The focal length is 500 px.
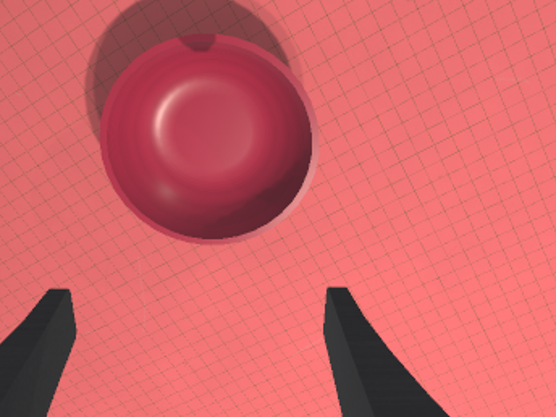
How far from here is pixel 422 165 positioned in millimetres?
243

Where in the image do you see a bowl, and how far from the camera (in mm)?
(209, 139), 228 mm

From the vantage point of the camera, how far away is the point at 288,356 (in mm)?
287

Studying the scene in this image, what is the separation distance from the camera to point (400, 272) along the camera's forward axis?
0.27 meters

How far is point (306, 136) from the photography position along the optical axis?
0.21m

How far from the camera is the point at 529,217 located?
257 millimetres

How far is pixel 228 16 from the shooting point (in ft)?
0.69

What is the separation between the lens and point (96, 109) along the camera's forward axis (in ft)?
0.73
